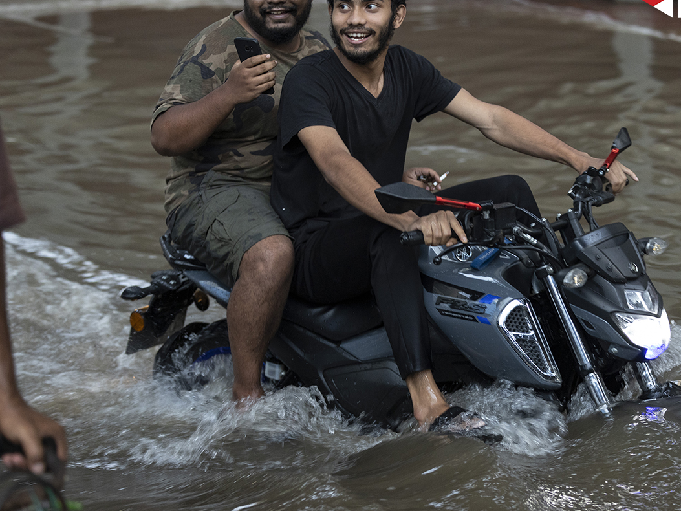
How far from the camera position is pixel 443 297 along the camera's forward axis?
3013 mm

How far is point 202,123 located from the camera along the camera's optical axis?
3.35 meters

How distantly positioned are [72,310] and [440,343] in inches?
97.3

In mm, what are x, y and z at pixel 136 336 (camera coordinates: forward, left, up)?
(3859, 828, -326)

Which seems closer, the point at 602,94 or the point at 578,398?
the point at 578,398

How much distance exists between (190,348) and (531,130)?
160 centimetres

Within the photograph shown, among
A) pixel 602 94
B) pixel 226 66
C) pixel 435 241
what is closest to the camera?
pixel 435 241

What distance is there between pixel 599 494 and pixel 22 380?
260 cm

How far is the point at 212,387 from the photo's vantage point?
12.5 ft

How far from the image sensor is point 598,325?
106 inches

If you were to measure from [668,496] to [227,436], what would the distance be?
154 centimetres

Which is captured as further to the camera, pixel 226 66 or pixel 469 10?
pixel 469 10

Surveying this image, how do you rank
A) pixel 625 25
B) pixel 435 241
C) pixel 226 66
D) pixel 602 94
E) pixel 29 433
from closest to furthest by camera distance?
pixel 29 433, pixel 435 241, pixel 226 66, pixel 602 94, pixel 625 25

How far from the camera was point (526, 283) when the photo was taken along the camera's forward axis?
2932mm

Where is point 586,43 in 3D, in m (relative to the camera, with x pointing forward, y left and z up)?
(10.04, -2.64, 2.28)

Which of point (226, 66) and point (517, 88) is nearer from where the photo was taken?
point (226, 66)

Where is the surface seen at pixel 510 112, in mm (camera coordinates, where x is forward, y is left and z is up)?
(3512, -636, 533)

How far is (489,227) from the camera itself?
2.75 m

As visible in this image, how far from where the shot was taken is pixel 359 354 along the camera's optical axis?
3.25 m

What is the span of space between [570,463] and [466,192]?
3.16 feet

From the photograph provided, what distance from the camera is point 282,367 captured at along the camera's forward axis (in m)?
3.60

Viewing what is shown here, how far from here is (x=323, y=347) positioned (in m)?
3.32

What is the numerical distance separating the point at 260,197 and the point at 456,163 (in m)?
3.39
